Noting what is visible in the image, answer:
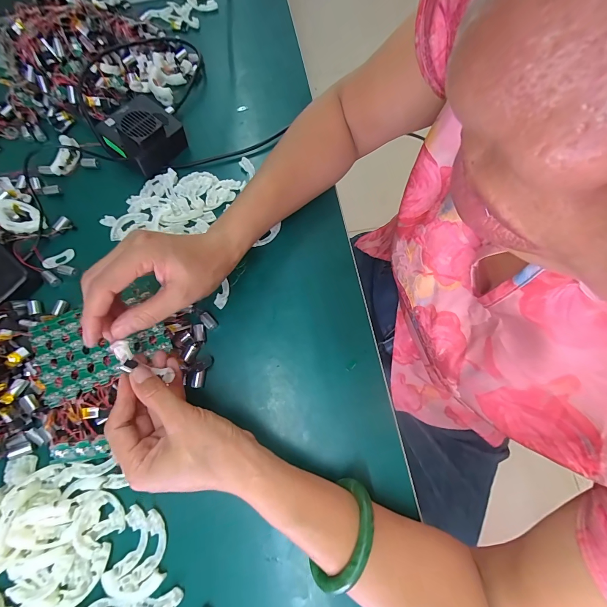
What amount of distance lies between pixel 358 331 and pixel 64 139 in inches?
18.11

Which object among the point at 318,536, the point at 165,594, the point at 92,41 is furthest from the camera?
the point at 92,41

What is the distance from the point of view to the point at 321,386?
333mm

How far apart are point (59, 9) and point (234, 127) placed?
0.856 feet

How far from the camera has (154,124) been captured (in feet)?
1.21

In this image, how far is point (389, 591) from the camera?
230 millimetres

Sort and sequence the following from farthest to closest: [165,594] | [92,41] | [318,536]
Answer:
[92,41], [165,594], [318,536]

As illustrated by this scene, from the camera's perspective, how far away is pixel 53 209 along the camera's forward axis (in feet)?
1.30

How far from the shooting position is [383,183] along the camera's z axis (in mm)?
1311

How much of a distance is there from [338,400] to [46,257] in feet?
1.26

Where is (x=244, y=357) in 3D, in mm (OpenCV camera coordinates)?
(-64, 59, 342)

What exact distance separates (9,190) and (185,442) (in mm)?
417

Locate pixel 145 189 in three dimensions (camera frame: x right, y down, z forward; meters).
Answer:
(-0.202, -0.145, 0.398)

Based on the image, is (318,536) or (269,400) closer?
(318,536)

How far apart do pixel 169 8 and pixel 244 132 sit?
0.903 ft

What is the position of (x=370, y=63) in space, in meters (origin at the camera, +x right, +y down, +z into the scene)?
(0.065, -0.232, 0.302)

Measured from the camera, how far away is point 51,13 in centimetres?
40.3

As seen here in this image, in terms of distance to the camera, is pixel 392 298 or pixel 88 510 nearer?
pixel 88 510

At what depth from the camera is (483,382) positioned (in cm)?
24.1

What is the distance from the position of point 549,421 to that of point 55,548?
426mm

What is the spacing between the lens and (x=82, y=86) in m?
0.41

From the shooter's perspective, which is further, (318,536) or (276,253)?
(276,253)

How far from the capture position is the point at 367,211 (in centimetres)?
135.8
